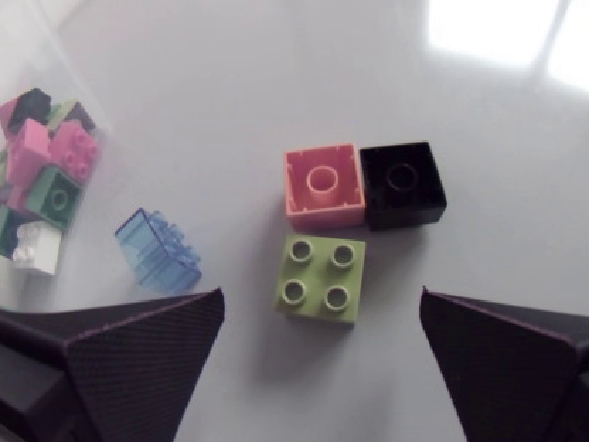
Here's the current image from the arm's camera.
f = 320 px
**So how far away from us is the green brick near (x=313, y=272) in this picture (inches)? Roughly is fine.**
Looks like 5 inches.

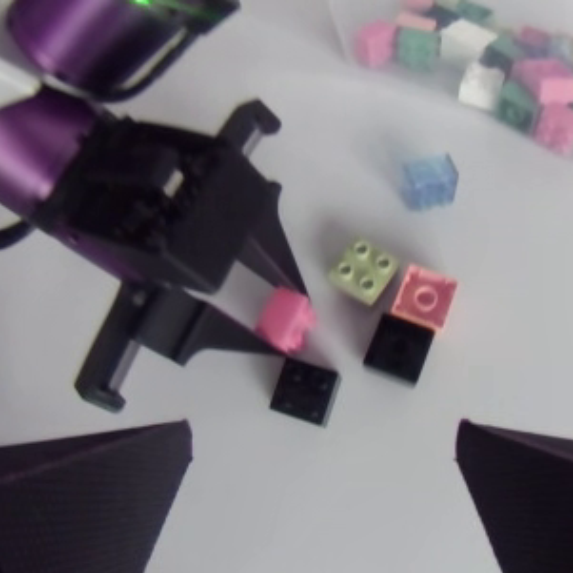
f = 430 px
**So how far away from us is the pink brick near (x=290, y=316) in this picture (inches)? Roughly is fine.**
Looks like 9 inches.

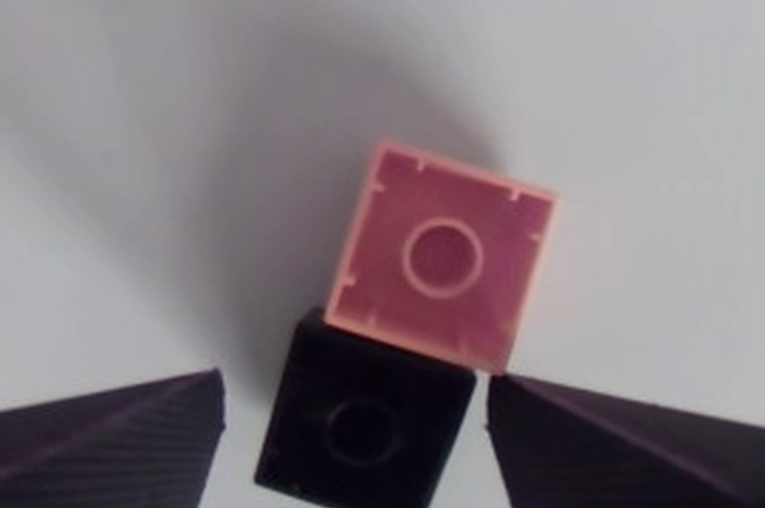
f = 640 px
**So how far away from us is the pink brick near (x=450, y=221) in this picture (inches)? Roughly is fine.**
Looks like 4 inches.

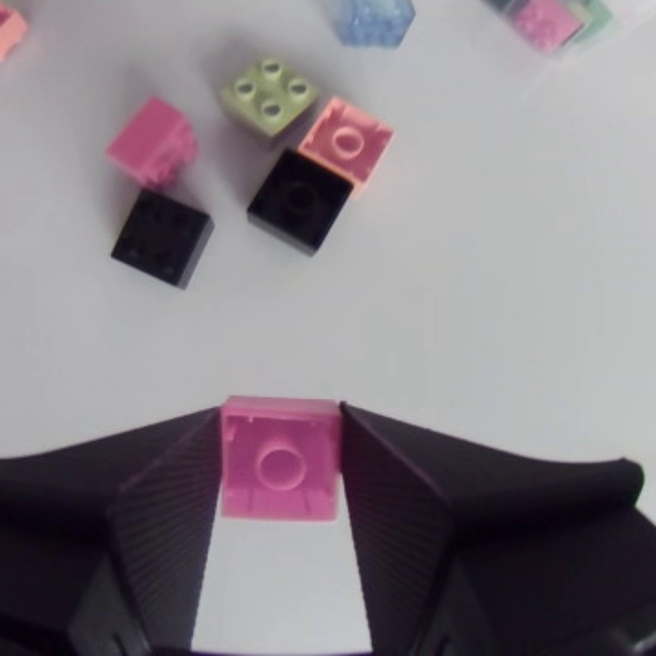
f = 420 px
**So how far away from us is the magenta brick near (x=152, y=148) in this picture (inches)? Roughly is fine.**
Looks like 6 inches.

